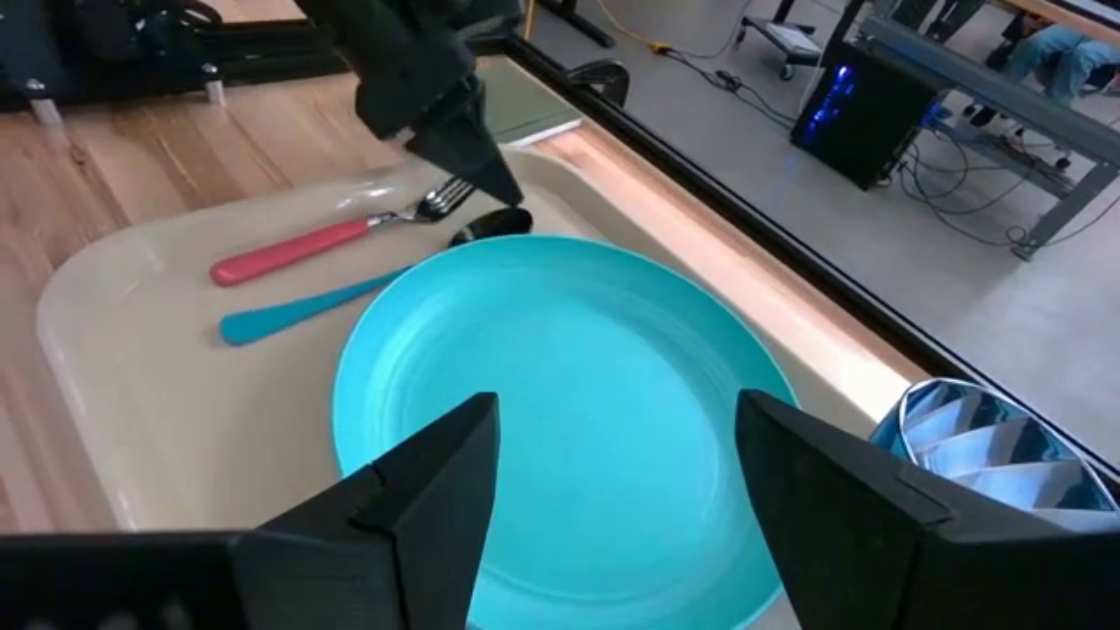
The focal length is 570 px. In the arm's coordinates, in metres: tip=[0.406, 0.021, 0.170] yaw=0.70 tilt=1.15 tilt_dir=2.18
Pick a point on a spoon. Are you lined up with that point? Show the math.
Spoon: pixel (247, 326)
Where the gripper would land, going straight down: below the picture
Error right in the picture ≈ -0.159 m
Error up in the picture ≈ 0.152 m
Picture right, in the arm's axes = (cos(yaw), sin(yaw)) = (cos(0.70), sin(0.70)) = (0.765, 0.644)
Picture up, in the arm's axes = (-sin(yaw), cos(yaw)) = (-0.644, 0.765)
Move = error right · picture right + error up · picture up = -0.159 · (0.765, 0.644) + 0.152 · (-0.644, 0.765) = (-0.220, 0.014) m
Goal = tip + move = (0.406, 0.021) + (-0.220, 0.014) = (0.186, 0.035) m
Distance to move = √((-0.220)² + 0.014²) = 0.220 m
Lined up (within 0.02 m)? 0.220 ≥ 0.02, so no
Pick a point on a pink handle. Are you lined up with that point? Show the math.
Pink handle: pixel (247, 265)
Where the gripper would land, going straight down: below the picture
Error right in the picture ≈ -0.175 m
Error up in the picture ≈ 0.194 m
Picture right, in the arm's axes = (cos(yaw), sin(yaw)) = (cos(0.70), sin(0.70)) = (0.765, 0.644)
Picture up, in the arm's axes = (-sin(yaw), cos(yaw)) = (-0.644, 0.765)
Move = error right · picture right + error up · picture up = -0.175 · (0.765, 0.644) + 0.194 · (-0.644, 0.765) = (-0.259, 0.036) m
Goal = tip + move = (0.406, 0.021) + (-0.259, 0.036) = (0.147, 0.057) m
Distance to move = √((-0.259)² + 0.036²) = 0.261 m
Lined up (within 0.02 m)? 0.261 ≥ 0.02, so no
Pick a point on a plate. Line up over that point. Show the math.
Plate: pixel (550, 321)
Where the gripper would land, going straight down: below the picture
Error right in the picture ≈ 0.009 m
Error up in the picture ≈ 0.191 m
Picture right, in the arm's axes = (cos(yaw), sin(yaw)) = (cos(0.70), sin(0.70)) = (0.765, 0.644)
Picture up, in the arm's axes = (-sin(yaw), cos(yaw)) = (-0.644, 0.765)
Move = error right · picture right + error up · picture up = 0.009 · (0.765, 0.644) + 0.191 · (-0.644, 0.765) = (-0.116, 0.152) m
Goal = tip + move = (0.406, 0.021) + (-0.116, 0.152) = (0.290, 0.173) m
Distance to move = √((-0.116)² + 0.152²) = 0.191 m
Lined up to begin with (within 0.02 m)? 0.191 ≥ 0.02, so no
